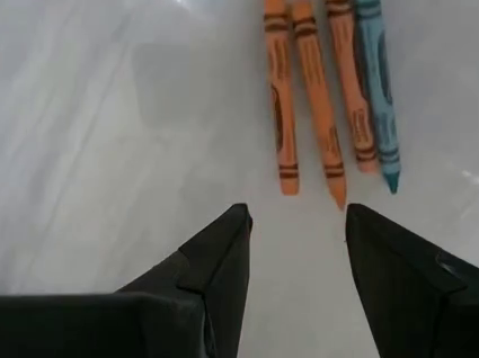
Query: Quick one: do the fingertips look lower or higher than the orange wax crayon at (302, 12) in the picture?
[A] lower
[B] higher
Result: A
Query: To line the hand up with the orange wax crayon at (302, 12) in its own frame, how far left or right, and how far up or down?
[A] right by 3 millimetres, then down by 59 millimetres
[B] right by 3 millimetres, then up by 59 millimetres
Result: B
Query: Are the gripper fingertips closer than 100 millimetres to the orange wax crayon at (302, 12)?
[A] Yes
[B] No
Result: A
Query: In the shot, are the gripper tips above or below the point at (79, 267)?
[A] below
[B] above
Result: B
